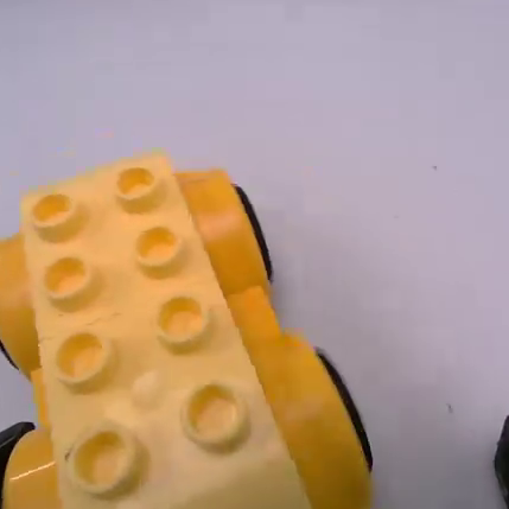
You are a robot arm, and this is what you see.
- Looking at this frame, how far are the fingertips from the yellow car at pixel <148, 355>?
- 38 millimeters.
